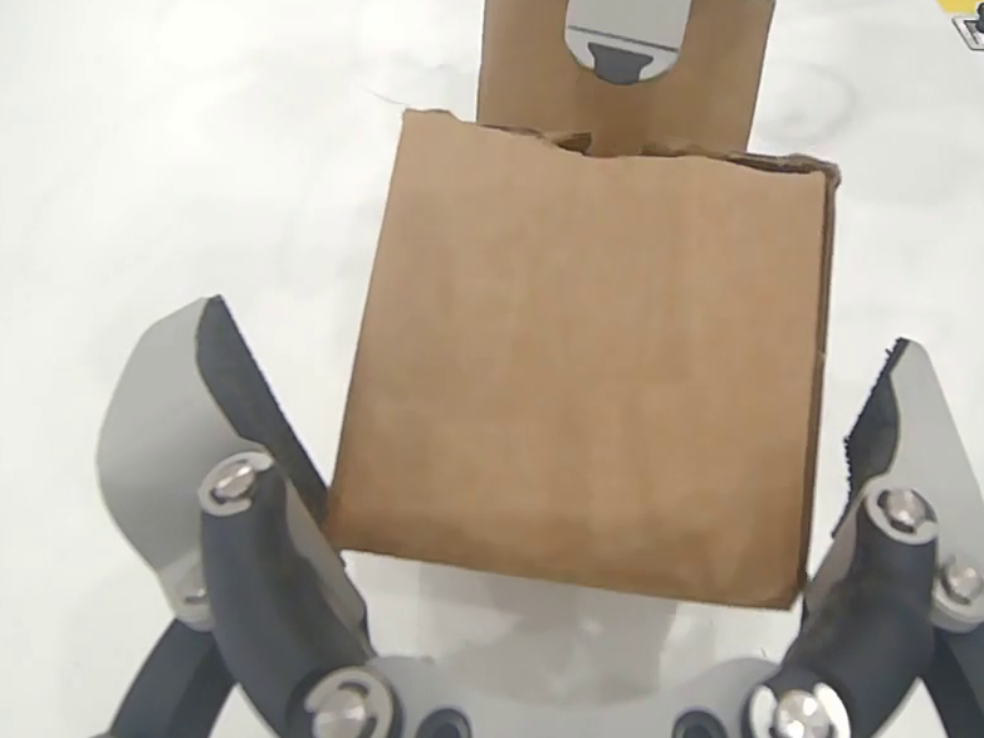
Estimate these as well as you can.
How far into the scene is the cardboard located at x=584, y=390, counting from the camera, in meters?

In camera coordinates, the cardboard located at x=584, y=390 has a depth of 0.102m.

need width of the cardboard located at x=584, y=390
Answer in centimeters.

The width across the cardboard located at x=584, y=390 works out to 8.1cm.

